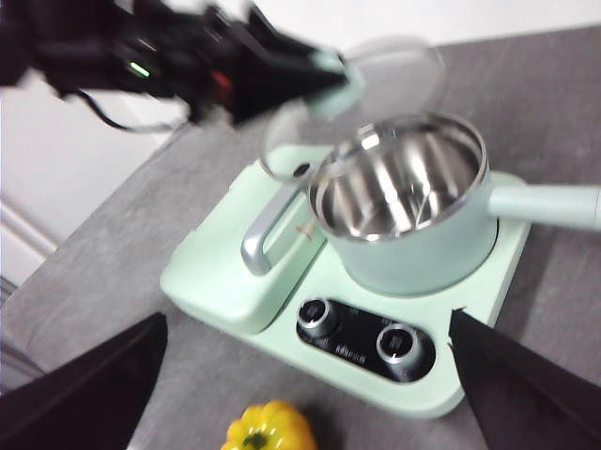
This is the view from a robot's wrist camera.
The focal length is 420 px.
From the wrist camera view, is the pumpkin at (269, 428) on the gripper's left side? yep
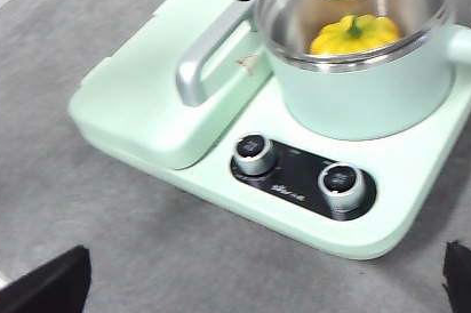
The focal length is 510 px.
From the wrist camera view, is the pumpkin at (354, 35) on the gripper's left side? nope
